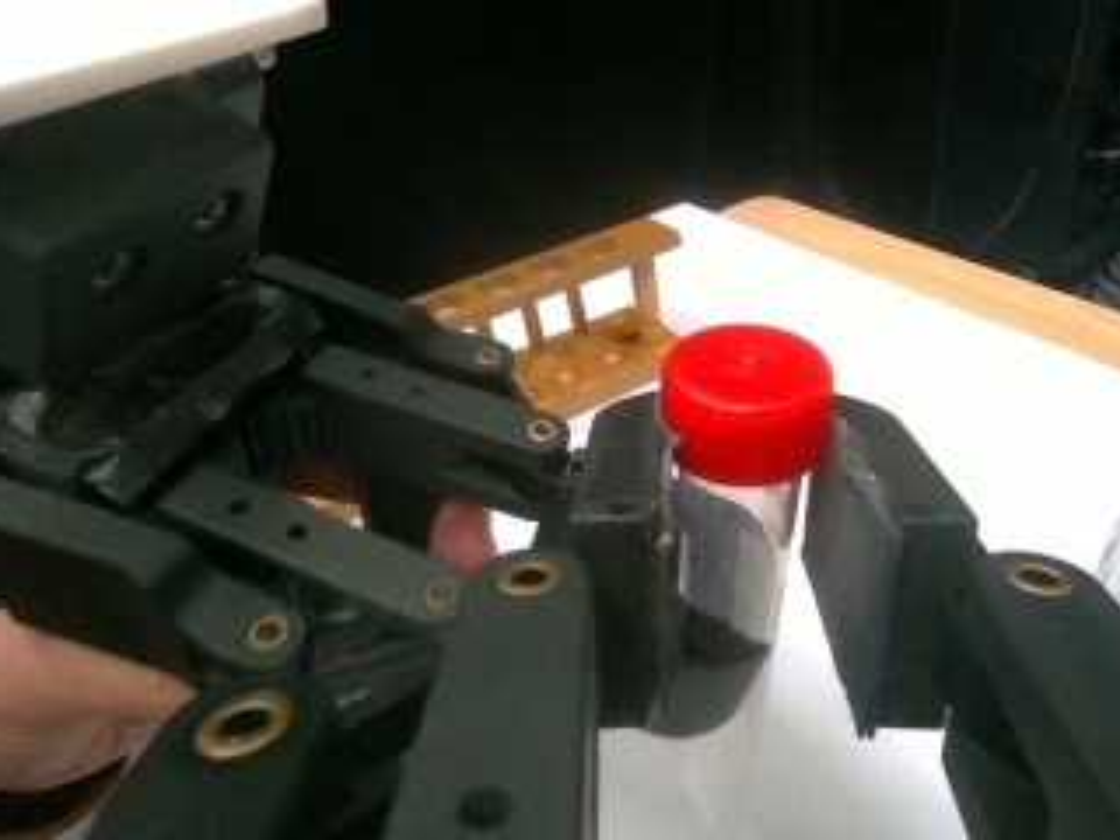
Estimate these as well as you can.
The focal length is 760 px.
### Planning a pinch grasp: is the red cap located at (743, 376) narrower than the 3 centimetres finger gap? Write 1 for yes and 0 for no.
1

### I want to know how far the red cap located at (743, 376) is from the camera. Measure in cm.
8.0 centimetres, roughly.

